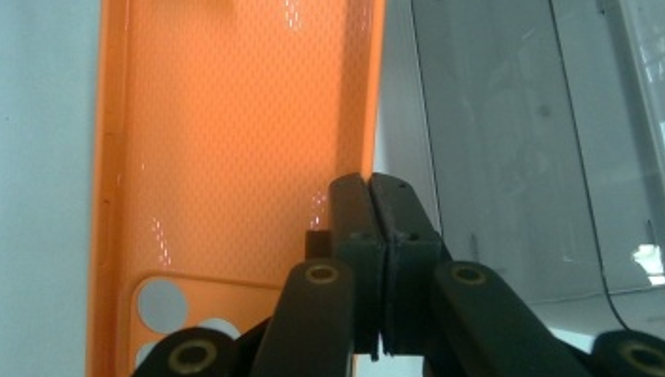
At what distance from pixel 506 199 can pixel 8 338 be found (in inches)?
9.79

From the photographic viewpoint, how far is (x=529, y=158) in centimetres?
24.4

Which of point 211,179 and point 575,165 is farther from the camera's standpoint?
point 575,165

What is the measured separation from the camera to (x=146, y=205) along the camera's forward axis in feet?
0.381

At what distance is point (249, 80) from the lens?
10.4cm

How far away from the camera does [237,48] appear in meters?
0.103

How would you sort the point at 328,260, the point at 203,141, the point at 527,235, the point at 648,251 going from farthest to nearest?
the point at 648,251
the point at 527,235
the point at 203,141
the point at 328,260

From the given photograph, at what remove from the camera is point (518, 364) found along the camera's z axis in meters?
0.052

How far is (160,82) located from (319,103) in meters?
0.043

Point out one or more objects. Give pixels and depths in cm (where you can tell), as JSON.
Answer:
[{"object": "clear box", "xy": [535, 124]}, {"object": "case", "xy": [241, 141], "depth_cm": 10.8}]

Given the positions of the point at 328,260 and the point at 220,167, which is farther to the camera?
the point at 220,167

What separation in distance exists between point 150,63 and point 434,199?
0.529 ft

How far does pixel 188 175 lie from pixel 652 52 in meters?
0.331

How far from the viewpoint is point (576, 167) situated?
25.2cm

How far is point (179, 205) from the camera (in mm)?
111

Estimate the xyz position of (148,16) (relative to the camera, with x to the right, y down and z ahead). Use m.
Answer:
(-0.048, -0.045, 0.105)

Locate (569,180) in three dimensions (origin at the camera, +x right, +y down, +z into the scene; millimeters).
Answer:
(143, -5, 249)

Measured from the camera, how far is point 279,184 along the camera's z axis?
4.30 inches
